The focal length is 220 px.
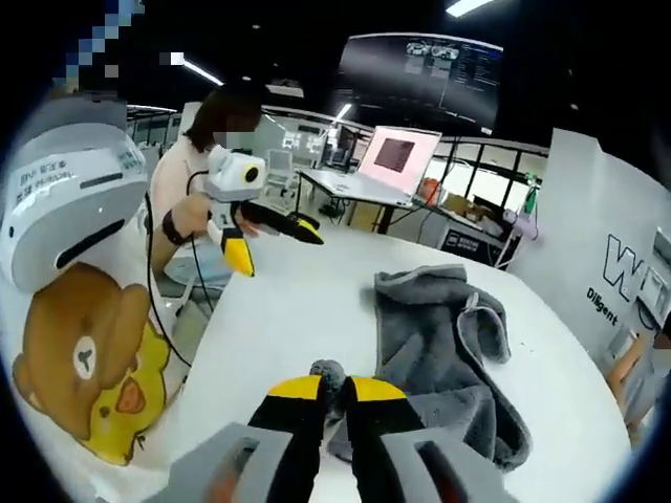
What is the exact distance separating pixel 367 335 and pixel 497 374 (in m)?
0.296

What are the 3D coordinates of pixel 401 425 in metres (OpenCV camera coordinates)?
(0.022, 0.055, 0.061)

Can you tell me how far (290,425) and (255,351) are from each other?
229 millimetres

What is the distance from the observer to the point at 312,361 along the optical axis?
11.07 inches

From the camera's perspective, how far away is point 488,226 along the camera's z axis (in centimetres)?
182.2

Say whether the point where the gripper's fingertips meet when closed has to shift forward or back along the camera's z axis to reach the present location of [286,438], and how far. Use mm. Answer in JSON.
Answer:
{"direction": "back", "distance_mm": 75}

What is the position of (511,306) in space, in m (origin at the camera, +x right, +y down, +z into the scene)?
(0.734, 0.159, 0.709)

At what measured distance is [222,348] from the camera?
0.814 feet

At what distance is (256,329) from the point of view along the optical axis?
30.3cm

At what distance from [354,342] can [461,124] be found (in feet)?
11.817

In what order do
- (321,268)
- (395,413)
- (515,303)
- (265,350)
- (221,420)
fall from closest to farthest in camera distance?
1. (395,413)
2. (221,420)
3. (265,350)
4. (321,268)
5. (515,303)

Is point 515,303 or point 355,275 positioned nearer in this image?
point 355,275

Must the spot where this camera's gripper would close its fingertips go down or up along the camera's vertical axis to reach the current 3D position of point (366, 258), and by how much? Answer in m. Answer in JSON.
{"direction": "up", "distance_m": 0.091}

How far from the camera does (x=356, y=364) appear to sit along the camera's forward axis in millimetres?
297

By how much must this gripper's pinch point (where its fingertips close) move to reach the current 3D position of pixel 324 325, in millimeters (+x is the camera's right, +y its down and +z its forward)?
(-32, 39, 234)

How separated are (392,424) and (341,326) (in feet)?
1.023

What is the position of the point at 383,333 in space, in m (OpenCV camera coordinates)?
(0.082, 0.115, 0.374)

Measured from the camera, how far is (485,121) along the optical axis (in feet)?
6.628

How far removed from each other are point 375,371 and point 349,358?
4.3 centimetres

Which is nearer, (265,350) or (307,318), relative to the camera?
(265,350)

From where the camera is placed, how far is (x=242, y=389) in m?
0.206

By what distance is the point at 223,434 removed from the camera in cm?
5.0

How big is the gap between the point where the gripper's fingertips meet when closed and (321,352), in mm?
188

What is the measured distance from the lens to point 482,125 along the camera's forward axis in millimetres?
2145

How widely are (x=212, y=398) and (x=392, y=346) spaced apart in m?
0.275

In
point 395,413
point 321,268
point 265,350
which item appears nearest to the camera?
point 395,413

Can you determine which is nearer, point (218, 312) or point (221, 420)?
point (221, 420)
